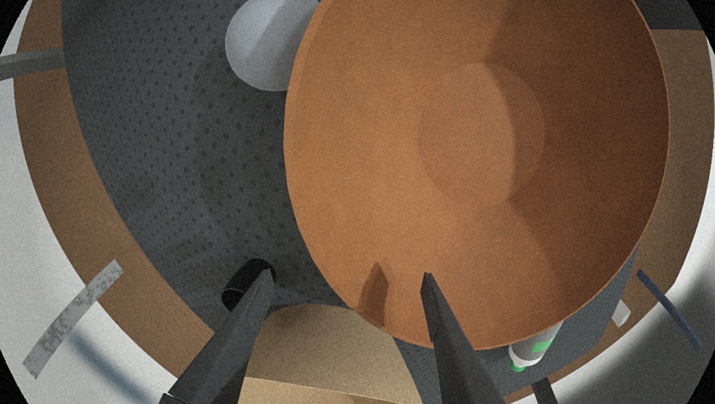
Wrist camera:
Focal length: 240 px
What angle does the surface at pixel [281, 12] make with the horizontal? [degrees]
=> 23°
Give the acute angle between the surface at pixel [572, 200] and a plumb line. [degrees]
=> 39°
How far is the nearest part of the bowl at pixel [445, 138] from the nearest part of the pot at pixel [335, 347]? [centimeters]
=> 6.7cm
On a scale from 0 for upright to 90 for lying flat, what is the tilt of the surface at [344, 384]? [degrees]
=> 9°
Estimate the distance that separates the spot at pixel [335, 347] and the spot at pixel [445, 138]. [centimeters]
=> 19.5cm
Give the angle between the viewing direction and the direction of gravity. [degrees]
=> 24°
